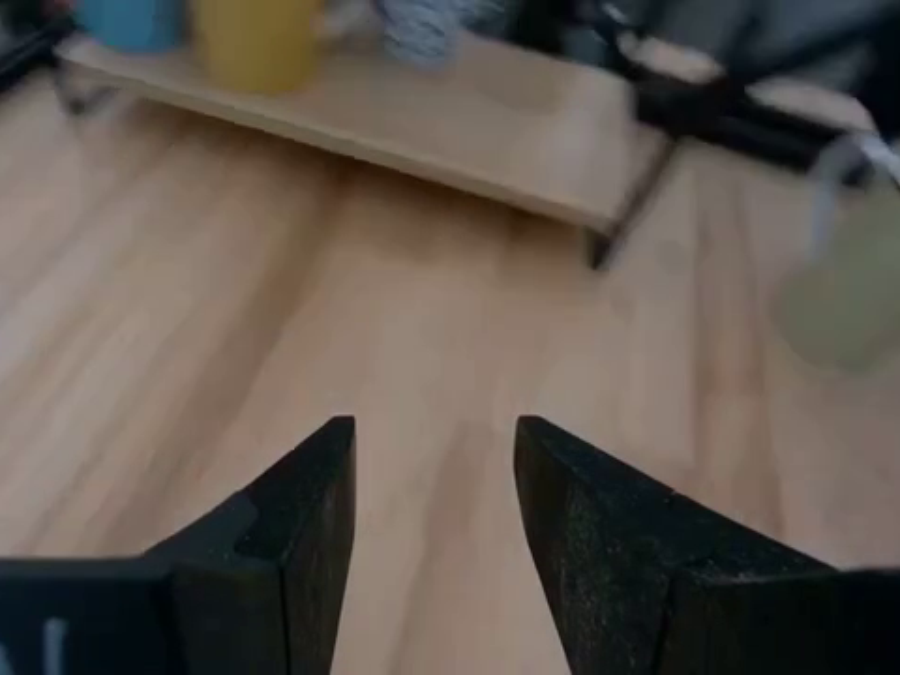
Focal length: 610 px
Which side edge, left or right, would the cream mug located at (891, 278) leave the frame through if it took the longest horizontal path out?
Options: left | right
left
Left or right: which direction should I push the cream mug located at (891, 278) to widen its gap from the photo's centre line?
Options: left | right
right
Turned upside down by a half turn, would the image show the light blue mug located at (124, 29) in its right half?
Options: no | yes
yes
